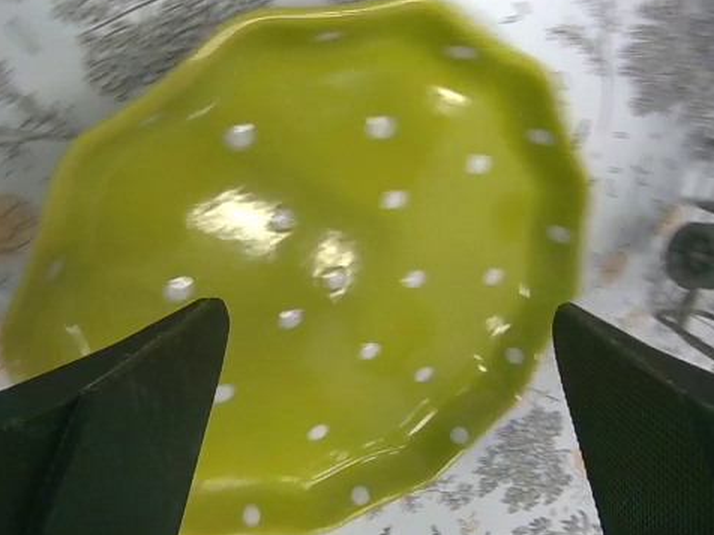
The depth at point (x=617, y=499) is 0.106 m.
Of point (x=395, y=400) and point (x=705, y=486), the camera is closer to point (x=705, y=486).
Between point (x=137, y=122) and point (x=564, y=165), the one that comes first in depth is point (x=137, y=122).
Between point (x=137, y=122) and point (x=395, y=400), the distance is 0.145 m.
In camera coordinates, point (x=344, y=499) has a depth of 0.239 m.
Between point (x=348, y=355) and point (x=564, y=165), the distance is 0.105 m.
The 3D distance between point (x=705, y=486) and point (x=617, y=499) comes to 0.034 m.
Point (x=348, y=355) has a depth from the camera of 0.222 m.
